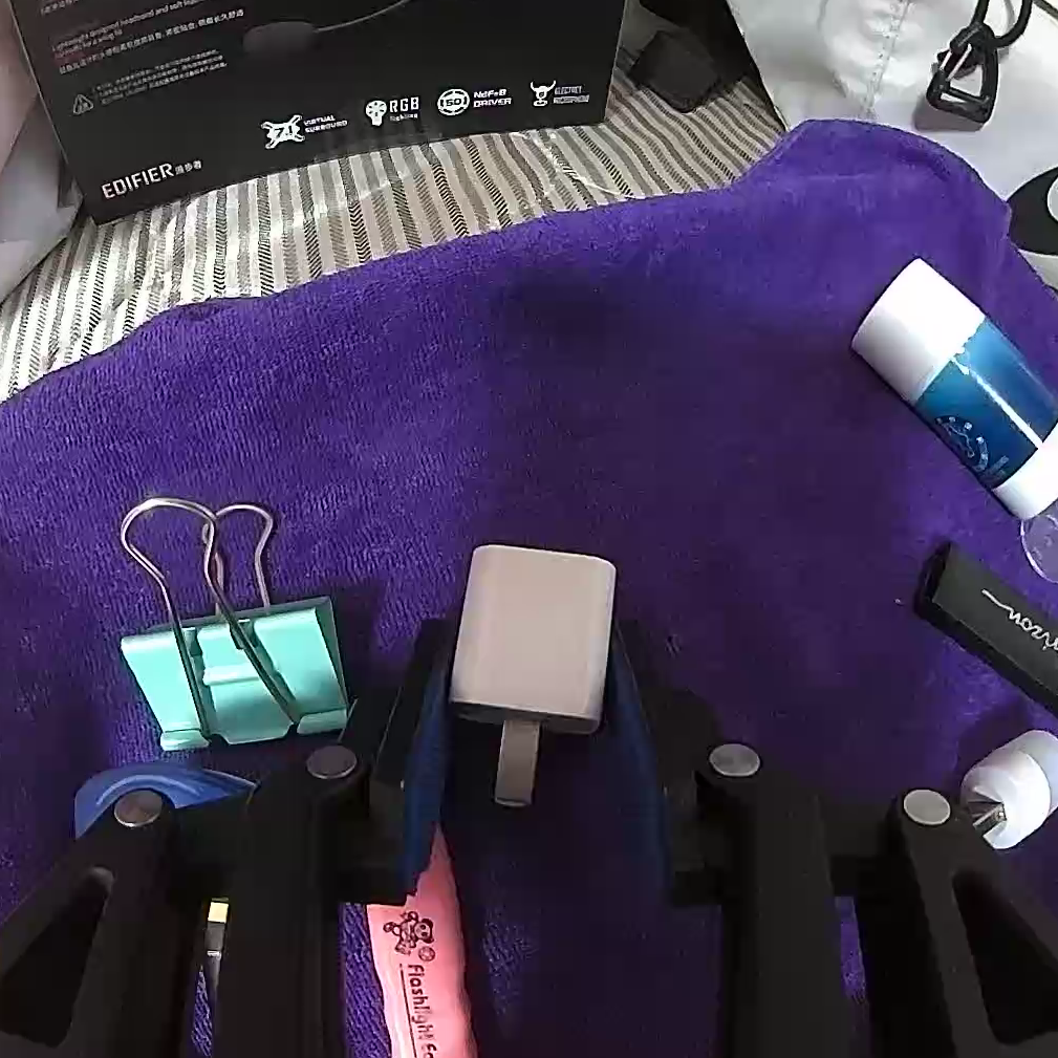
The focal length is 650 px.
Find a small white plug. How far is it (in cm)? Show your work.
Position in the image: (530, 663)
Opposite edges: (454, 669), (603, 687)
Size in the image = sqrt((603 - 454)^2 + (687 - 669)^2) = 150 px
Physical size ≈ 2.5 cm
Distance from the camera = focal length * physical size / size in the image = 650 * 2.5 / 150 = 10.8 cm
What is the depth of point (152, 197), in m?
0.194
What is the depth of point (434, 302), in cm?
14.0
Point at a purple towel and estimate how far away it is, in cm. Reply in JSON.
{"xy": [641, 384], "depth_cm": 16.2}
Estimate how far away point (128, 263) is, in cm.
18.5
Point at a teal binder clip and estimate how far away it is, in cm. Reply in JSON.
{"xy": [233, 676], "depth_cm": 10.7}
